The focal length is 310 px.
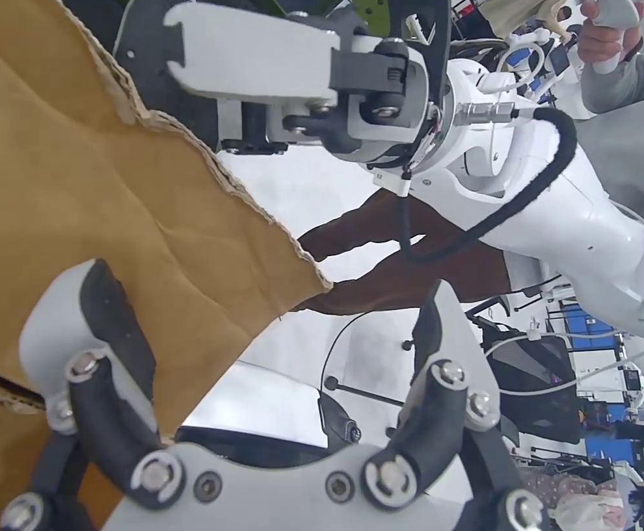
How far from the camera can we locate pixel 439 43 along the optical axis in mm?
173

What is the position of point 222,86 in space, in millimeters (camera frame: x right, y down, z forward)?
(-30, -55, 92)

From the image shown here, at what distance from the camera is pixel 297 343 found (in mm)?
1276

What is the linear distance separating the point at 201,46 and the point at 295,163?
1.56m

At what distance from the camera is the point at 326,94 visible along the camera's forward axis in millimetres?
109

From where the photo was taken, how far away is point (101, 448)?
0.186 ft

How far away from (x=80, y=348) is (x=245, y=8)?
1105 mm

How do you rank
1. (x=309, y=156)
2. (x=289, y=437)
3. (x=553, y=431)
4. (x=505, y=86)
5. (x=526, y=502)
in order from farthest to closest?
(x=309, y=156) > (x=553, y=431) > (x=289, y=437) > (x=505, y=86) > (x=526, y=502)

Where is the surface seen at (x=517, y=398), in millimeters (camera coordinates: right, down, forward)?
(823, 560, 1385)

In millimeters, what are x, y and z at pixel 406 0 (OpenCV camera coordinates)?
(46, -143, 168)

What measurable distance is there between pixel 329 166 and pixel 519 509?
6.050 ft

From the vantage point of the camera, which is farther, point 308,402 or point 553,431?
point 553,431

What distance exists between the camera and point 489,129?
0.764 feet

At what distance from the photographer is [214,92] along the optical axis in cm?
9.1

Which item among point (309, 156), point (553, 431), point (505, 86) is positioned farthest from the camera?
point (309, 156)

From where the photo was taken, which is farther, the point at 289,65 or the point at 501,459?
the point at 289,65

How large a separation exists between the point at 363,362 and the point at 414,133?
1.52 metres

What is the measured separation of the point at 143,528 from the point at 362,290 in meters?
0.86

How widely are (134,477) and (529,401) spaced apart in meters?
1.67

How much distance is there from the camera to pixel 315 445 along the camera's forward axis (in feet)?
2.58

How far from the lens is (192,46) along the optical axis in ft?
0.28

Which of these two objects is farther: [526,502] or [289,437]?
[289,437]

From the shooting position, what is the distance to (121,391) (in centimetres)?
6.9
